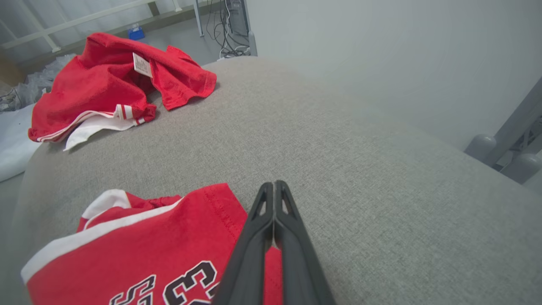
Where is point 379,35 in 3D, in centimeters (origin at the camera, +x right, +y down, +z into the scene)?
(25.8, -31.9, 48.3)

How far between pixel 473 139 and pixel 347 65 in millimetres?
366

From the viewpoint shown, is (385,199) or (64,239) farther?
(385,199)

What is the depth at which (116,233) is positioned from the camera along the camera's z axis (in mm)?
131

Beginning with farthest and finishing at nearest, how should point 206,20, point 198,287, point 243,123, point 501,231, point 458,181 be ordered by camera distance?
point 206,20
point 243,123
point 458,181
point 501,231
point 198,287

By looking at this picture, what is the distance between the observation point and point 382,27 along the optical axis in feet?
1.535

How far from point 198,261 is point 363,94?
25.00 inches

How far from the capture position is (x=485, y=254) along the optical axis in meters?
0.144

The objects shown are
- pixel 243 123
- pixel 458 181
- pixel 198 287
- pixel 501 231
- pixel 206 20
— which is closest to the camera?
pixel 198 287

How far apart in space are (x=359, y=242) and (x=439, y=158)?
144 millimetres

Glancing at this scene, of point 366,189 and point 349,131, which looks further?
point 349,131

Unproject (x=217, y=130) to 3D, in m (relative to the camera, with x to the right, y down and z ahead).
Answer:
(-0.068, -0.051, 0.269)

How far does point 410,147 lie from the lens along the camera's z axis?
0.229 metres

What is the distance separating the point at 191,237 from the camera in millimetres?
145

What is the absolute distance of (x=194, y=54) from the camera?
1578 mm

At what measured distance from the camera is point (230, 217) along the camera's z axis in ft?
0.498

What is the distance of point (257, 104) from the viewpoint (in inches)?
12.05

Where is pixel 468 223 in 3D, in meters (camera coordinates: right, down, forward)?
(0.159, 0.043, 0.162)

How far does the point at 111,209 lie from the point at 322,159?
188mm

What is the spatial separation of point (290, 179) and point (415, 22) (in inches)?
18.16

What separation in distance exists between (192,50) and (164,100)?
5.402 feet

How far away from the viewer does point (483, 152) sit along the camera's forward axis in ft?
1.337

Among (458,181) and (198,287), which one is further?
(458,181)
